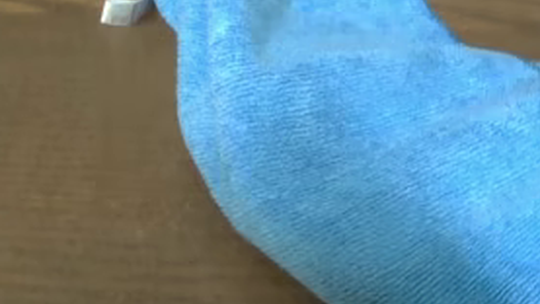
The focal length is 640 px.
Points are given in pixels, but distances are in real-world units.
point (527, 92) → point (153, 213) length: 146 millimetres
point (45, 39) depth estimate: 295 millimetres
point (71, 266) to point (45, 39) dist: 116 millimetres
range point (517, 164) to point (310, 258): 78 millimetres
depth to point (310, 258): 202 millimetres
